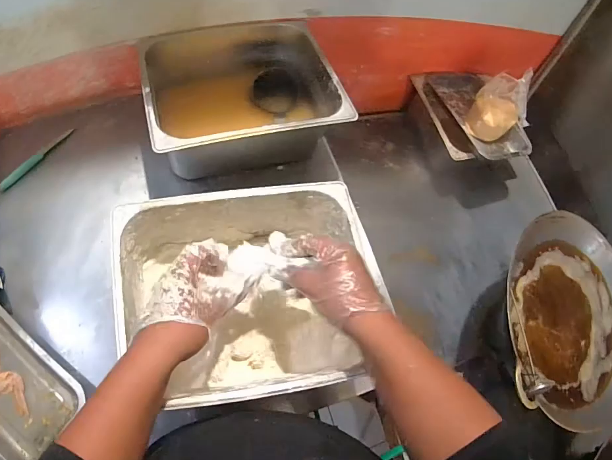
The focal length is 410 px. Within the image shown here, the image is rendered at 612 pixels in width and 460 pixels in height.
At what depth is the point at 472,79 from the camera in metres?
1.101

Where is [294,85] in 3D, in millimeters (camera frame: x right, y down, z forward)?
(-17, -274, 741)

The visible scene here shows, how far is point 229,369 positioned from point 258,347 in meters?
0.054

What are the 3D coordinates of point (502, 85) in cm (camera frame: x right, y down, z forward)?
(48.0, -34.6, 85.6)

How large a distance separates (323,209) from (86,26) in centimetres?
51.8

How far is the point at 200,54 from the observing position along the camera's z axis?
70.1cm

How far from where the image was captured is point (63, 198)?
65.4 cm

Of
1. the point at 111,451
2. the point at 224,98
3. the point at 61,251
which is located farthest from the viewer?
the point at 224,98

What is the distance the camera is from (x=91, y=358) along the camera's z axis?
537mm

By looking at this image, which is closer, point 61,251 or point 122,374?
point 122,374

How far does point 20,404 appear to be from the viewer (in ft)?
1.563

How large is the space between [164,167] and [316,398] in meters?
0.480

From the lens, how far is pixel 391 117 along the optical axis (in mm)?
1098

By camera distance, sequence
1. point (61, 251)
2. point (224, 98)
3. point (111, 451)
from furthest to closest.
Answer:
point (224, 98) > point (61, 251) > point (111, 451)

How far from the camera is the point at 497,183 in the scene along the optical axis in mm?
1102

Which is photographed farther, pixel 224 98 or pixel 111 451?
pixel 224 98

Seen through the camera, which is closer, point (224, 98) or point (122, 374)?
point (122, 374)

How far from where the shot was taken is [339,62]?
0.966 metres

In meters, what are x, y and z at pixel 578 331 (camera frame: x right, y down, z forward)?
(0.626, 0.222, 0.749)

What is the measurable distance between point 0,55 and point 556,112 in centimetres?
161.2

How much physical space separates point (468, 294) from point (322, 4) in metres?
0.759

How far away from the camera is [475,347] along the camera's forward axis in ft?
2.942

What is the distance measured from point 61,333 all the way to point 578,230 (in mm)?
1111
